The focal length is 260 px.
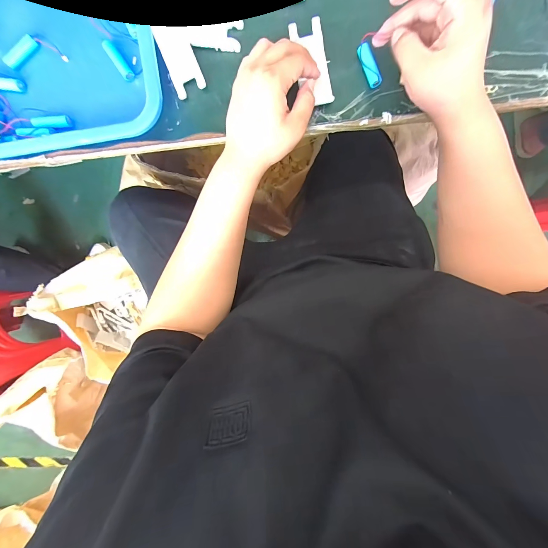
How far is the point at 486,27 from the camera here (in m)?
0.243

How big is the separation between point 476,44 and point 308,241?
1.021 feet

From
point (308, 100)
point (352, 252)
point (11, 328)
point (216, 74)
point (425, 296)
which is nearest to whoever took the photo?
point (425, 296)

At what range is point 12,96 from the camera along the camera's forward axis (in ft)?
1.170

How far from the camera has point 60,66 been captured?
0.349 metres

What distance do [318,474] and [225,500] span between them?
0.194ft

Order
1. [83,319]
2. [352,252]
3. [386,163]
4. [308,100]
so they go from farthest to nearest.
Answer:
[83,319], [386,163], [352,252], [308,100]

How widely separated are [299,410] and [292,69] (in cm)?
33.3

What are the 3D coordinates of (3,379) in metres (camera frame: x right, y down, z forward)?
(-0.827, 0.323, 0.790)

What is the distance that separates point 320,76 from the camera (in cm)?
32.5

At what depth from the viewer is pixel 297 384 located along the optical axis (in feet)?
0.725

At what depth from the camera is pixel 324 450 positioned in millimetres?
172

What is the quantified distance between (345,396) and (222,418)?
3.91 inches

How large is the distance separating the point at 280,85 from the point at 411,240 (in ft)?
1.065

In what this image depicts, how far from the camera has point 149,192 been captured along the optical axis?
0.499 m

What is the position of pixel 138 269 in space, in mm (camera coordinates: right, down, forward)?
(-266, -9, 505)

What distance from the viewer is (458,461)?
0.157 meters

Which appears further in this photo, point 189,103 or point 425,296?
point 189,103

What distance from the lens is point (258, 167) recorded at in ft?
1.008

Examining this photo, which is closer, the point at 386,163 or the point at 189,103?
the point at 189,103

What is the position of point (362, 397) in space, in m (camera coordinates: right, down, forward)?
(0.069, 0.096, 0.202)

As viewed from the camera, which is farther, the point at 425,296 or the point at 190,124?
the point at 190,124
